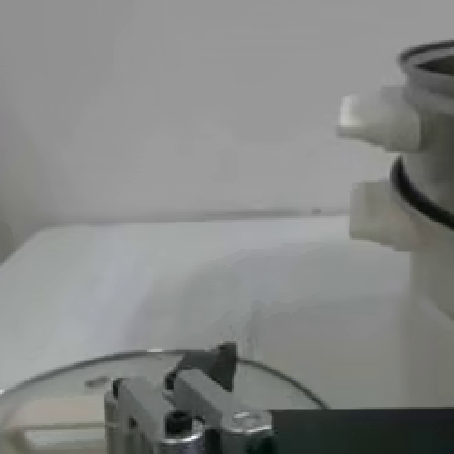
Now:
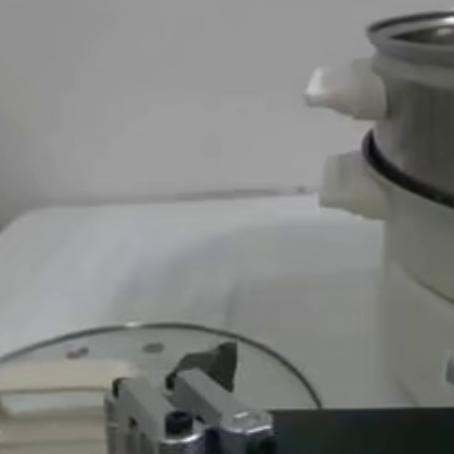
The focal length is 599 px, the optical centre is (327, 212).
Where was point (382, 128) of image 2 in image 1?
[413, 158]
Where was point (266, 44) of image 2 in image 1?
[284, 65]
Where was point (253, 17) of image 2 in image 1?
[272, 38]
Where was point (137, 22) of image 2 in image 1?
[155, 42]
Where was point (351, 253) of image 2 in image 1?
[370, 278]
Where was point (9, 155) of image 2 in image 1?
[25, 173]
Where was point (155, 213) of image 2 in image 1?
[170, 233]
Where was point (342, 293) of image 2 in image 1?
[363, 320]
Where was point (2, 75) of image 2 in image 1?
[20, 93]
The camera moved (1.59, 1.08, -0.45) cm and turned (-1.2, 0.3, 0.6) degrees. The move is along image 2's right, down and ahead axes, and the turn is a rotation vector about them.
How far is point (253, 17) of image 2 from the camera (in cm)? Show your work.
In image 1: (272, 38)
Lens distortion: small
Corrected for the turn = (272, 38) rotated by (1.2, -0.3, -0.6) degrees = (267, 25)
Disparity in x = 267 − 253 = 14 px
Pixels from centre = 267 − 327 = -60 px
Depth = (focal length × move right − pixels from centre × move ahead) ÷ disparity = (599 × 1.59 − (-60) × (-0.45)) ÷ 14 = (952.41 − 27) ÷ 14 = 925.41 ÷ 14 = 66.1 cm
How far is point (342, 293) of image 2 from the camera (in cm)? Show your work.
In image 1: (363, 320)
Lens distortion: small
Corrected for the turn = (363, 320) rotated by (1.2, -0.3, -0.6) degrees = (361, 307)
Disparity in x = 361 − 342 = 19 px
Pixels from centre = 361 − 327 = 34 px
Depth = (focal length × move right − pixels from centre × move ahead) ÷ disparity = (599 × 1.59 − 34 × (-0.45)) ÷ 19 = (952.41 − (-15.3)) ÷ 19 = 967.71 ÷ 19 = 50.9 cm
